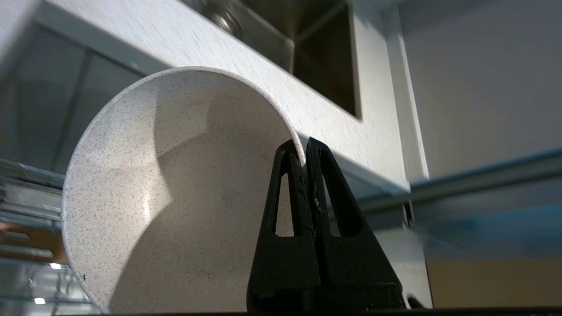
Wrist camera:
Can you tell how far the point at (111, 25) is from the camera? Around 30.2 centimeters.
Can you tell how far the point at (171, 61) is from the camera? Around 33.3 centimeters.
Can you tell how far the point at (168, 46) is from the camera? Around 33.7 centimeters.
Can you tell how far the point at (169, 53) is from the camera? Around 33.5 centimeters.
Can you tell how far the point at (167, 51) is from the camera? Around 33.5 centimeters.
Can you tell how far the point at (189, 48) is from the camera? Around 35.4 centimeters.
